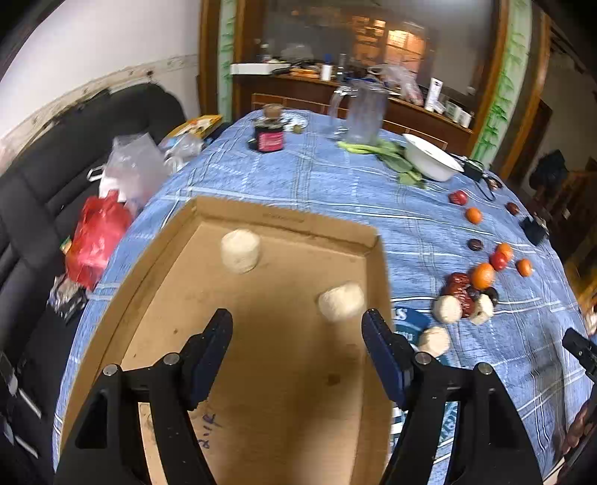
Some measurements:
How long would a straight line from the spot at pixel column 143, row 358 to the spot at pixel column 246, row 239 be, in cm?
about 14.1 centimeters
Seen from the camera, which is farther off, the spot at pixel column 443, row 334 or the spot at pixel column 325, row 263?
the spot at pixel column 325, row 263
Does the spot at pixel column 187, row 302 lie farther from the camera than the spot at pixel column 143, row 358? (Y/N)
Y
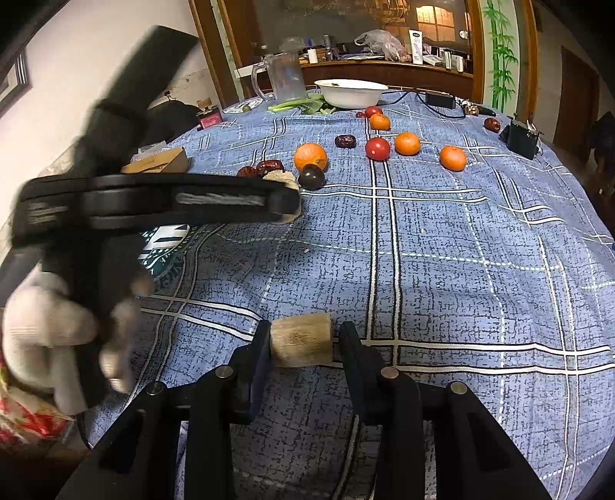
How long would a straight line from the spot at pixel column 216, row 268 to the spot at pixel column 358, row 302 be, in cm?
about 11.1 centimeters
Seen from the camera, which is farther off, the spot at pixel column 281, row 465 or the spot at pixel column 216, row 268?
the spot at pixel column 216, row 268
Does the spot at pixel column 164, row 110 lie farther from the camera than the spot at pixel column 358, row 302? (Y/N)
Y
